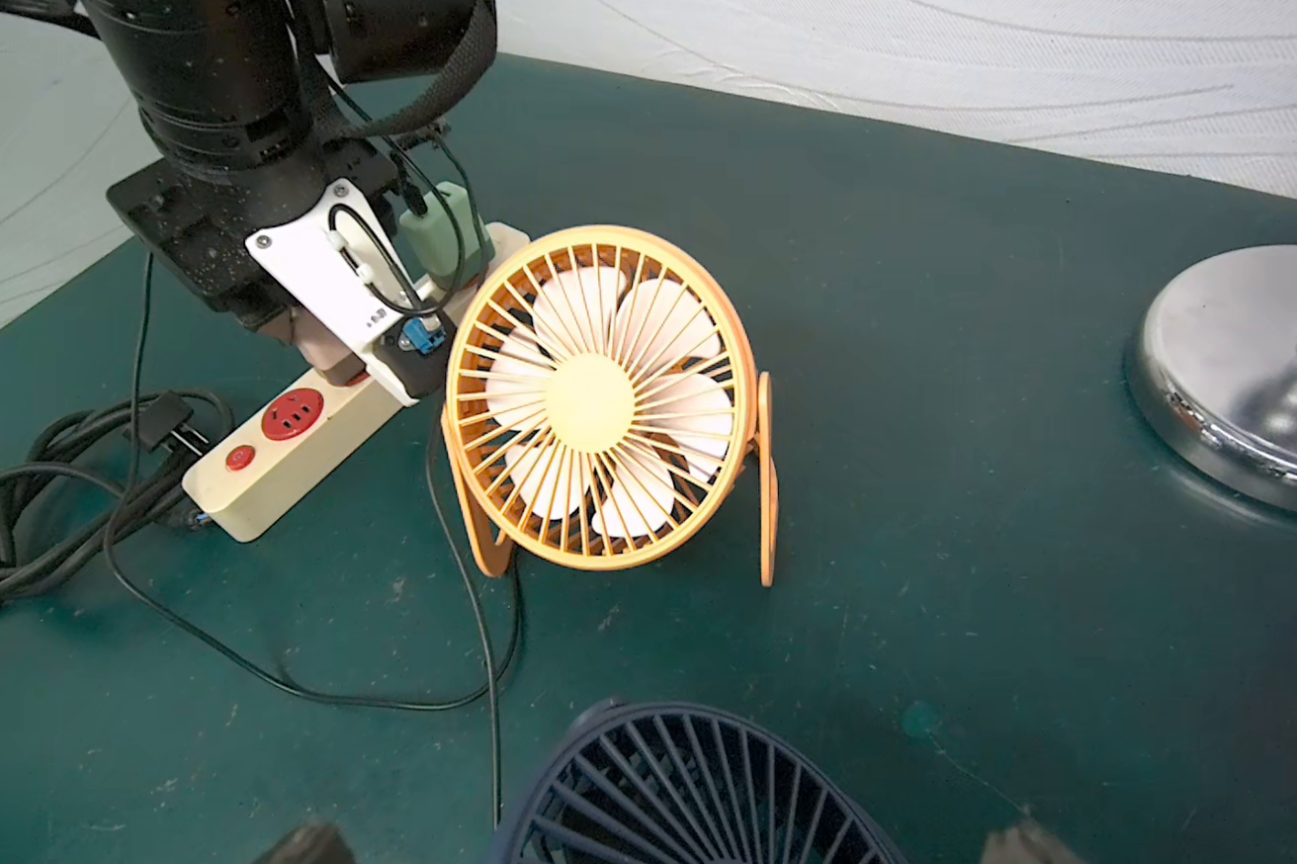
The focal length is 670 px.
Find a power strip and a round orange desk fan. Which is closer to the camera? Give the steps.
Power strip: at (312, 425), depth ≈ 39.1 cm
Round orange desk fan: at (609, 392), depth ≈ 28.3 cm
Compare the depths: 28.3 < 39.1
Closer to the camera: round orange desk fan
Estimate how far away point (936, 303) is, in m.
0.409
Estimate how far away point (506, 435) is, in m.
0.300
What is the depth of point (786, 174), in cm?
51.5
